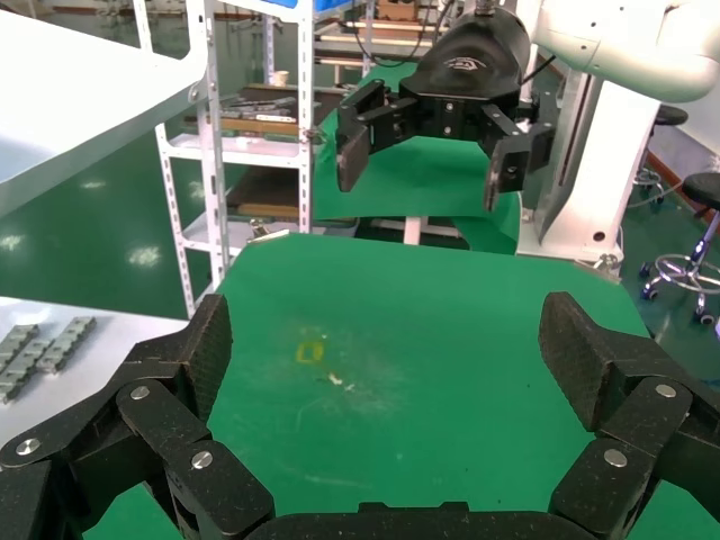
Query: How far from the camera would you say the spot at pixel 669,285 is (inches)? Format: JSON
Result: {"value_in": 88.4}
Query: How far from the camera would you say the spot at pixel 95,280 is (inches)? Format: JSON
Result: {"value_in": 78.4}
Query: How far from the camera would you say the spot at pixel 534,456 is (inches)? Format: JSON
Result: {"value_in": 18.2}
Query: How far from the camera would you say the spot at pixel 27,313 is (inches)? Format: JSON
Result: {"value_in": 28.2}
Query: How far from the camera would you say the spot at pixel 20,251 is (inches)? Format: JSON
Result: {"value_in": 83.6}
Query: How far from the camera would you say the spot at pixel 88,460 is (inches)? Format: JSON
Result: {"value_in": 3.7}
